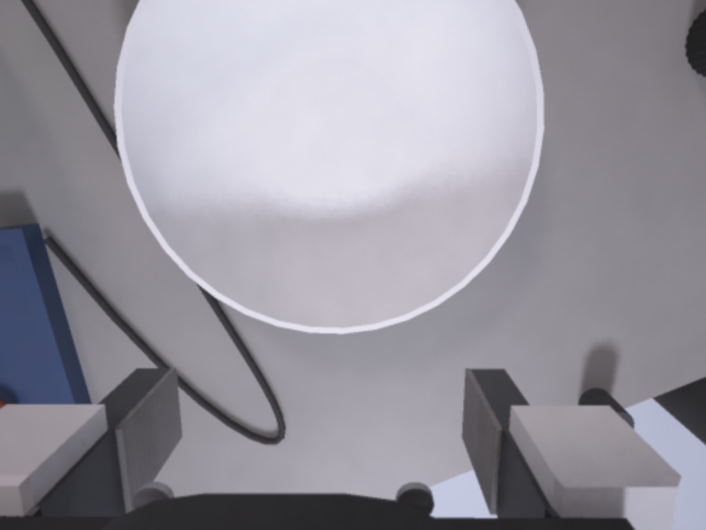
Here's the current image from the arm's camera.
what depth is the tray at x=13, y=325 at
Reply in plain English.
Seen from the camera, the tray at x=13, y=325 lies at a depth of 27.6 centimeters.
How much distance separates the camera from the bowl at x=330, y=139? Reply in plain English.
The range from the camera to the bowl at x=330, y=139 is 24.8 centimeters.
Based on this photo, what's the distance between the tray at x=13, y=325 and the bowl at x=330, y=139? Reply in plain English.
Straight-line distance, the tray at x=13, y=325 to the bowl at x=330, y=139: 21.4 centimeters.
